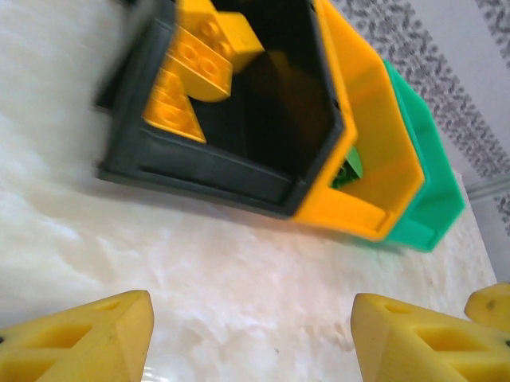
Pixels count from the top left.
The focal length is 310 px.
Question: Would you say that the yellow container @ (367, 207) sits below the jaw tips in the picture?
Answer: no

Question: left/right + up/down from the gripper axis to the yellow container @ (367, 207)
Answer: right: 9.1 cm, down: 4.6 cm

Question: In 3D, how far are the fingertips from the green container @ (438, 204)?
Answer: 33.9 cm

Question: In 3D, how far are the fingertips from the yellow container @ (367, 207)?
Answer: 18.0 cm

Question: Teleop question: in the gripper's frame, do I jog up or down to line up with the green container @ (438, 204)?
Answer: down

